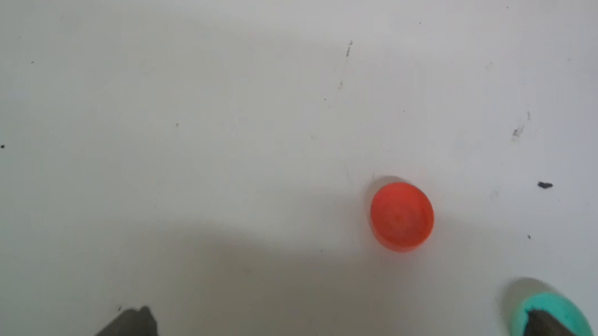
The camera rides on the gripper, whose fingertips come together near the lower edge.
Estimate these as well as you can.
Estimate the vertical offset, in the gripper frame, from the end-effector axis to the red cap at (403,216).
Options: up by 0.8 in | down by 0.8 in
down by 0.8 in
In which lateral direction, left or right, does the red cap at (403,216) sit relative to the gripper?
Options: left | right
right
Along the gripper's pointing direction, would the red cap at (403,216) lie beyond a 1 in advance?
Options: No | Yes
Yes
